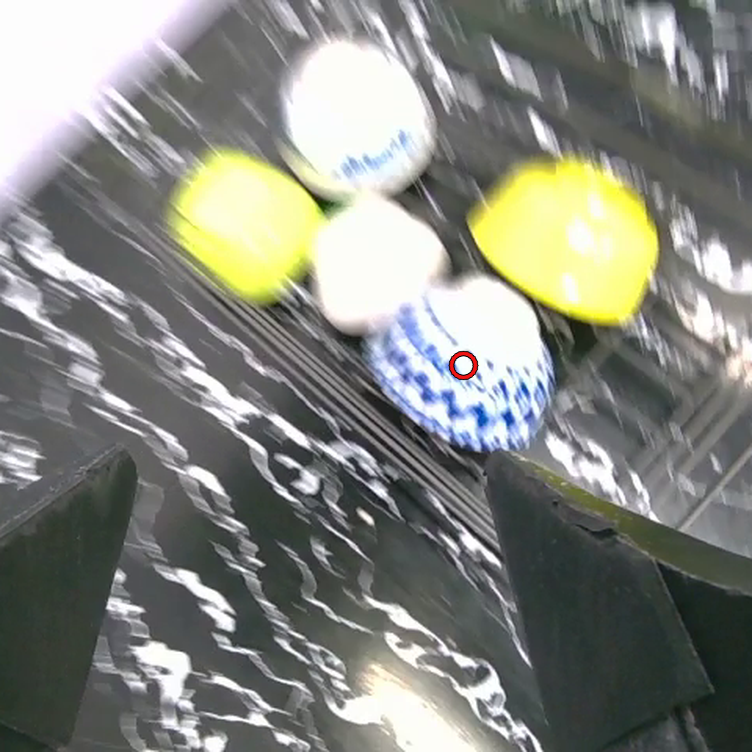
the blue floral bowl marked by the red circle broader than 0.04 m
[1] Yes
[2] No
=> 1
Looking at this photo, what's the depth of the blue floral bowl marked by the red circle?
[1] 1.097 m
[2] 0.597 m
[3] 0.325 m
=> 3
